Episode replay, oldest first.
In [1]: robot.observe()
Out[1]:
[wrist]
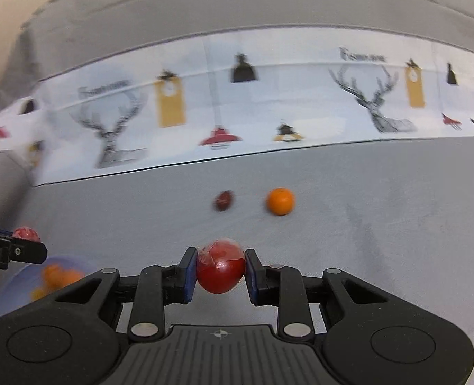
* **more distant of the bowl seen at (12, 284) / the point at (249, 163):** point at (249, 163)
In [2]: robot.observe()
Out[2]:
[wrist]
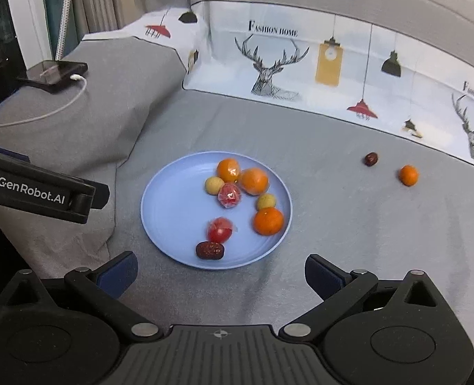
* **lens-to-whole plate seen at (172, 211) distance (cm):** 35
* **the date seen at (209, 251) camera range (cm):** 29
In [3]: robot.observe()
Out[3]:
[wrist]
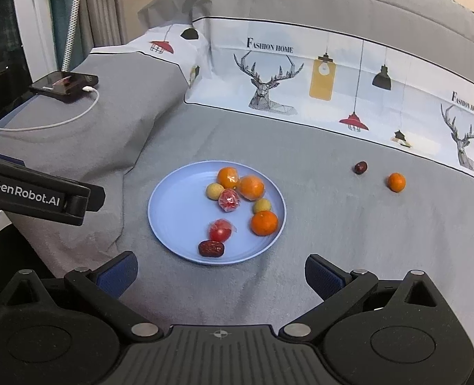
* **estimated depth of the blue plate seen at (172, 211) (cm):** 38
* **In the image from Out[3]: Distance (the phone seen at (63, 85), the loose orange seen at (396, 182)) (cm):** 63
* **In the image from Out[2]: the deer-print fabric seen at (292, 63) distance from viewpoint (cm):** 60
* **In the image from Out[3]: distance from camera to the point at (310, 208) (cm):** 41
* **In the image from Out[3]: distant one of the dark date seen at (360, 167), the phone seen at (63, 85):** dark date
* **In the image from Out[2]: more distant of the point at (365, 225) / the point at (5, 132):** point at (365, 225)
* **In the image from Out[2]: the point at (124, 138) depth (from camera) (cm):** 39
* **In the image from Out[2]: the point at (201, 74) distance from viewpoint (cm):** 62
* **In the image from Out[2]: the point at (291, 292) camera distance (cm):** 28
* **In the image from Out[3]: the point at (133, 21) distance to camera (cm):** 89
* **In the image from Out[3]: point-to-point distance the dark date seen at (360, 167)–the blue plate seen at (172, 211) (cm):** 36
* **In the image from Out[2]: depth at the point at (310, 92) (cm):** 59
